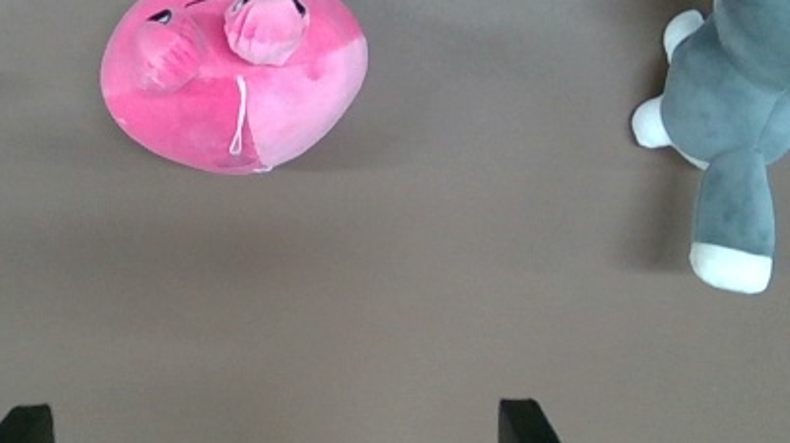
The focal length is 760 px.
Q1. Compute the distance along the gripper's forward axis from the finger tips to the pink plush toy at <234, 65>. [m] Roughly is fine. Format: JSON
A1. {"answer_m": 0.32}

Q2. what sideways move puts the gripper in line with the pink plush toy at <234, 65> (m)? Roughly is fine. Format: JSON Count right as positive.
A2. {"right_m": -0.04}

